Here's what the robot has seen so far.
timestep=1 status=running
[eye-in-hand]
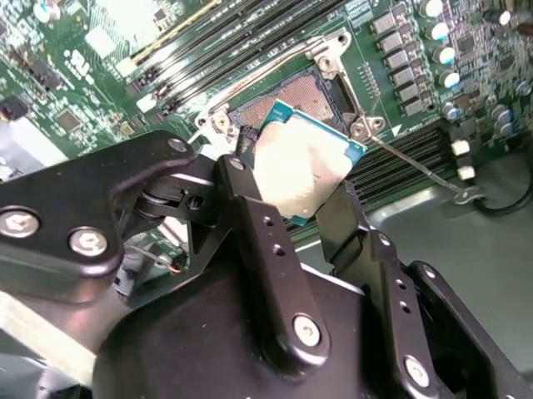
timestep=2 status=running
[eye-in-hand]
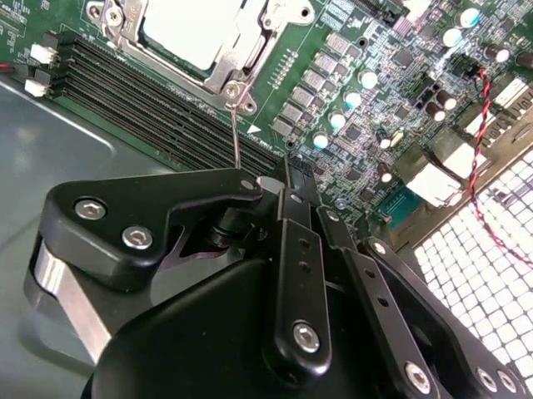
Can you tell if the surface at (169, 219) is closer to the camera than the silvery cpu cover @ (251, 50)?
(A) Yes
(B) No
(A) Yes
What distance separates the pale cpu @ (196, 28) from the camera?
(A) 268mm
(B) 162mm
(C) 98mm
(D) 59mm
(B) 162mm
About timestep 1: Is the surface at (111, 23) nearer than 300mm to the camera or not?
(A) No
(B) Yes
(B) Yes
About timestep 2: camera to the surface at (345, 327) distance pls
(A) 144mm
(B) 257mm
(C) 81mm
(C) 81mm
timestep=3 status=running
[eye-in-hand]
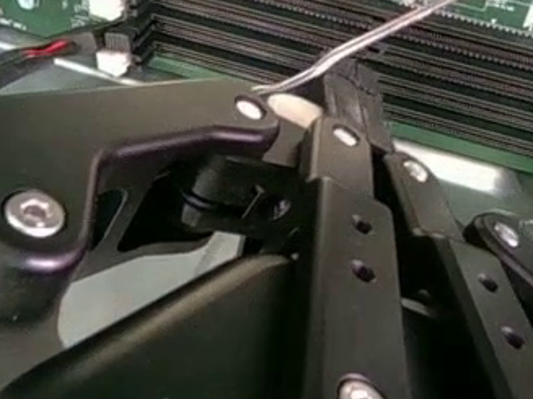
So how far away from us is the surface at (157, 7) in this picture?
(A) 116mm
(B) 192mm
(B) 192mm
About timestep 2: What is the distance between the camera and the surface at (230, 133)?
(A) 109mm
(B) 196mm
(B) 196mm
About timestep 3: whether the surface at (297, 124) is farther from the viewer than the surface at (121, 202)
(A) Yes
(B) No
(A) Yes
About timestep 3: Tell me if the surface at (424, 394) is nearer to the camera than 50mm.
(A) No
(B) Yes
(A) No
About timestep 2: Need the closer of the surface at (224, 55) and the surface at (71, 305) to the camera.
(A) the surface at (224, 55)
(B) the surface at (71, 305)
(B) the surface at (71, 305)
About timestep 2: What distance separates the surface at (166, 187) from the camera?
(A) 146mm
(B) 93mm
(B) 93mm
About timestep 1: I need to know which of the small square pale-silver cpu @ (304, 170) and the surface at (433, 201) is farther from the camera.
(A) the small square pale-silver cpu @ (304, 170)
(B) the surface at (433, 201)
(B) the surface at (433, 201)
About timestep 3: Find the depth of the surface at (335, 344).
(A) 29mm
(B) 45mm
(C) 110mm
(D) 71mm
(D) 71mm
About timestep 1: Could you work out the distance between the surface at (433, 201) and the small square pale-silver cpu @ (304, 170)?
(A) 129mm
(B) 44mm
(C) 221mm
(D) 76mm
(A) 129mm
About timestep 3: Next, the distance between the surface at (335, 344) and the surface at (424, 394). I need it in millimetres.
18mm
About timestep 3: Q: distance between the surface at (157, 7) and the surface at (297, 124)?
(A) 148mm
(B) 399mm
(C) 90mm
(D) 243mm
(C) 90mm
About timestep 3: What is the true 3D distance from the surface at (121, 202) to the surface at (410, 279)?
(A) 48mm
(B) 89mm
(A) 48mm
